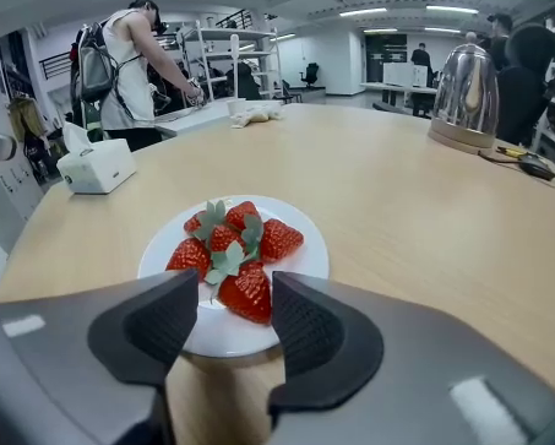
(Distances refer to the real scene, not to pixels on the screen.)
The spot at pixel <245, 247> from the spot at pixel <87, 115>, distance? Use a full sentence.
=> Going straight from the spot at pixel <245, 247> to the spot at pixel <87, 115> covers 99.8 centimeters.
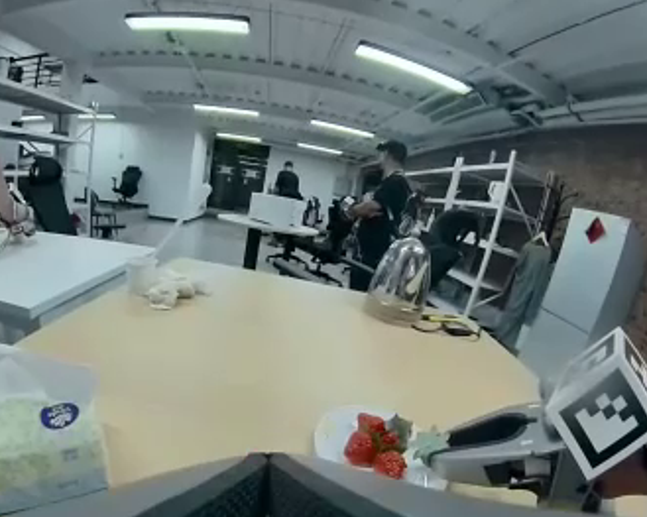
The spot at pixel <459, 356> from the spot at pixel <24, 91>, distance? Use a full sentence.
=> Going straight from the spot at pixel <459, 356> to the spot at pixel <24, 91> covers 376.4 centimeters.
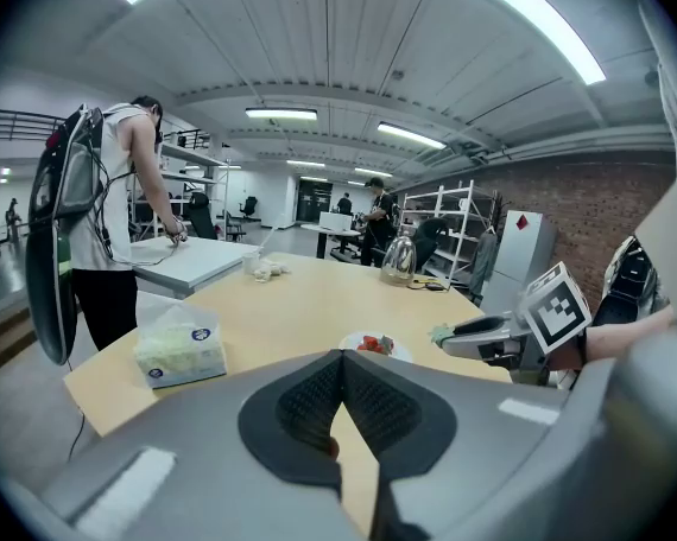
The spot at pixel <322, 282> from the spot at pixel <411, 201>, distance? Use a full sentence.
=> Going straight from the spot at pixel <322, 282> to the spot at pixel <411, 201> covers 513.6 centimeters.
